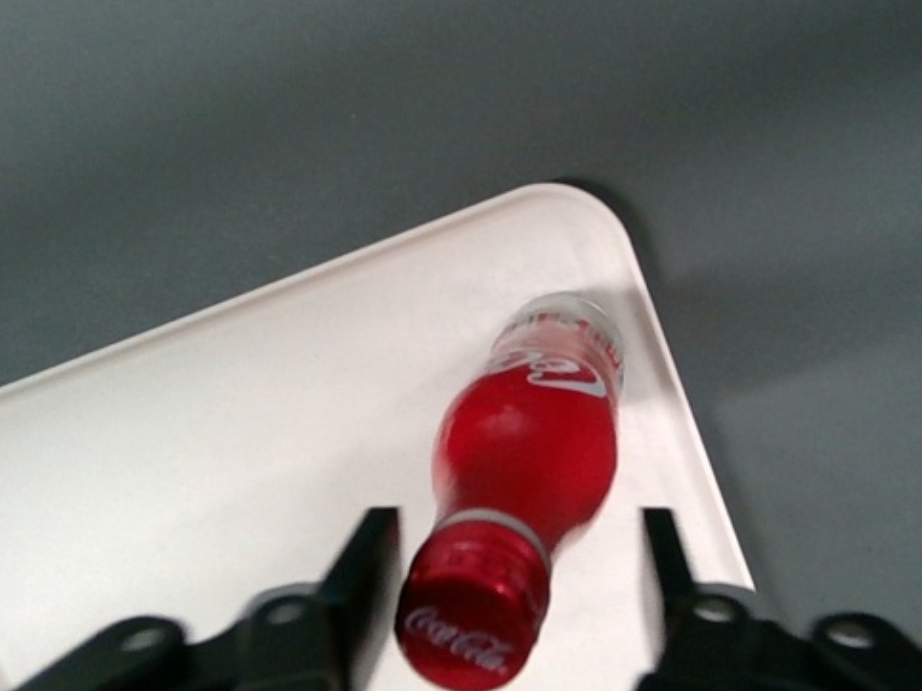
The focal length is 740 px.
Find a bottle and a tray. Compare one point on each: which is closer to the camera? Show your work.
Bottle: at (526, 445), depth ≈ 17.7 cm
Tray: at (222, 445), depth ≈ 32.8 cm
Comparison: 17.7 < 32.8
Answer: bottle
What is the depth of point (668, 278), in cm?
30.1
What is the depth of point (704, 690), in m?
0.082
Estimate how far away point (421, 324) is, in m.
0.311
